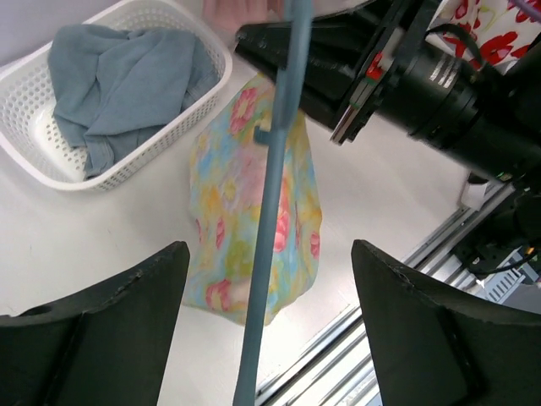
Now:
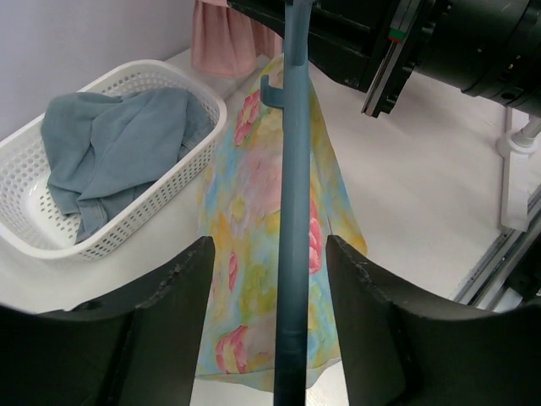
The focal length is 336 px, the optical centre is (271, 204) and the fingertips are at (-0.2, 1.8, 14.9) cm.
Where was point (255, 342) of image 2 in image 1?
[236, 294]
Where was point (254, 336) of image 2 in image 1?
[236, 290]
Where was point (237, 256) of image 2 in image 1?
[225, 225]
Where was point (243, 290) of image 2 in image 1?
[229, 254]
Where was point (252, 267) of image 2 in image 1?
[237, 240]
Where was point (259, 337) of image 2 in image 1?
[239, 290]
